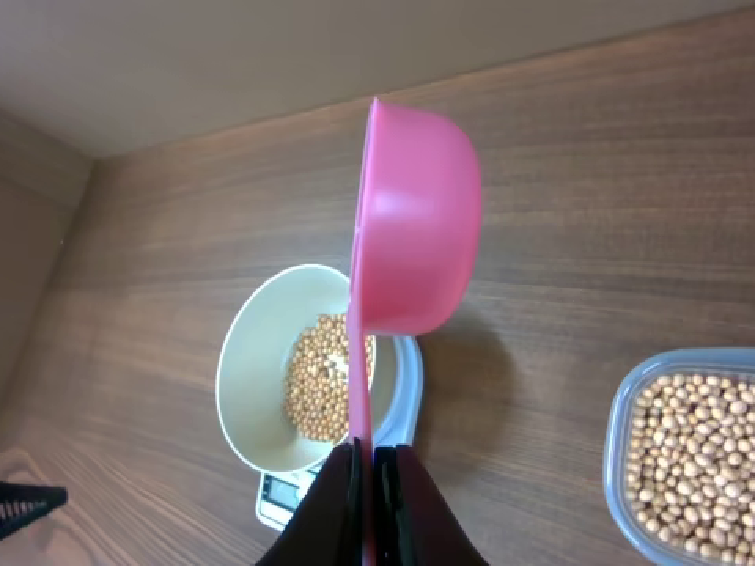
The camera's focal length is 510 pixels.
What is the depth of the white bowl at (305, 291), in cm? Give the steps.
Physical size ≈ 16.5 cm
Edges: (268, 472), (290, 268)
Size in the image = √((290 - 268)² + (472 - 268)²) = 205 px
Distance = focal length · physical size / size in the image = 510 · 16.5 / 205 = 41.0 cm
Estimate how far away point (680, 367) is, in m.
0.280
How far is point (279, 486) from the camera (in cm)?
47.5
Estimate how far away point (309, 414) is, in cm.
44.9
